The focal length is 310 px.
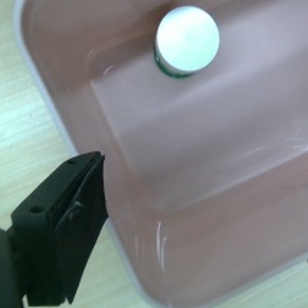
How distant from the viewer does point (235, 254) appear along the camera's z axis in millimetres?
163

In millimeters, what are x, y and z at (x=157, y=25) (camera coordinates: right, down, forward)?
(3, -101, 243)

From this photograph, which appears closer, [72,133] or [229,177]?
[72,133]

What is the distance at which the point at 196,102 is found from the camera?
0.253 meters

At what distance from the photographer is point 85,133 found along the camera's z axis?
15.8 cm

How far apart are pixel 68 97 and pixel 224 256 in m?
0.115

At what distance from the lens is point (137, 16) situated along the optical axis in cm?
23.8

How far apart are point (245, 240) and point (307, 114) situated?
0.475 ft

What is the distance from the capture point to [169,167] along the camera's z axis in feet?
0.850

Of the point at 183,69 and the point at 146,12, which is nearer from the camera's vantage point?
the point at 183,69

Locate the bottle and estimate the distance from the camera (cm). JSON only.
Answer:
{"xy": [186, 42], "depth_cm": 19.3}

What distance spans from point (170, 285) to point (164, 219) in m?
0.111

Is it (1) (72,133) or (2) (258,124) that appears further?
(2) (258,124)

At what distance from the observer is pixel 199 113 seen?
10.01 inches

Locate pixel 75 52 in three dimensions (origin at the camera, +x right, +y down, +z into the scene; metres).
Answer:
(-0.057, -0.074, 0.233)

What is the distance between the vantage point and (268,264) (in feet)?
0.470

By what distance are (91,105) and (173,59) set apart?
0.257 feet

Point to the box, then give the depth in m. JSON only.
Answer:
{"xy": [235, 136], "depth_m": 0.258}

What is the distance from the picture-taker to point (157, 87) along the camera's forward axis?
25.0cm
